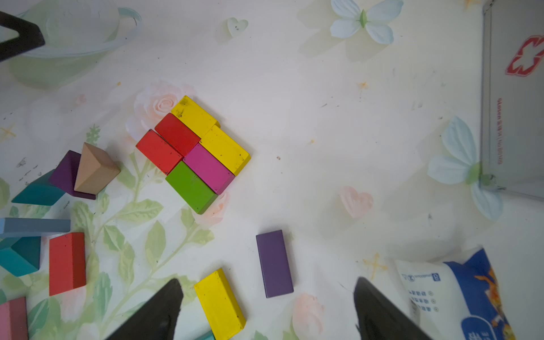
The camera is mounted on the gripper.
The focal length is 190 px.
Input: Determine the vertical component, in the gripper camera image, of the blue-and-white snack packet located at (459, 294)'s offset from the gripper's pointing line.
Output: Around 6.9 cm down, I think.
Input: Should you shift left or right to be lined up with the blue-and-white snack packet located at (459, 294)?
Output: The answer is right.
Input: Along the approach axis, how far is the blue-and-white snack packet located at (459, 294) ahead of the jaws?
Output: Estimated 4.3 cm.
